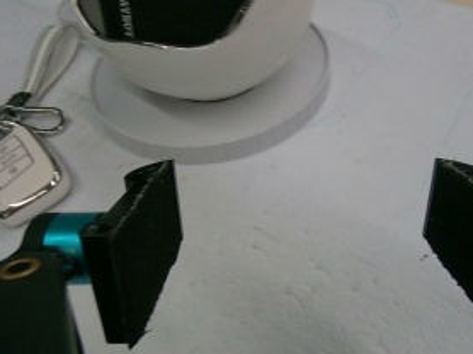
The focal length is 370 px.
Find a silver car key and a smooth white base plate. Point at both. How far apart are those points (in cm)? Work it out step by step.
Silver car key: at (26, 179), depth ~ 20.2 cm
Smooth white base plate: at (193, 131), depth ~ 22.1 cm
Gap across the image ~ 9.3 cm
Depth gap = 22.1 - 20.2 = 1.9 cm
Total distance = sqrt(gap across the image**2 + depth gap**2) = sqrt(9.3**2 + 1.9**2) = 9.5 cm
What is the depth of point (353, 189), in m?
0.205
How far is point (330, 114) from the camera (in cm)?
24.0
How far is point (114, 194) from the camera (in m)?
0.212
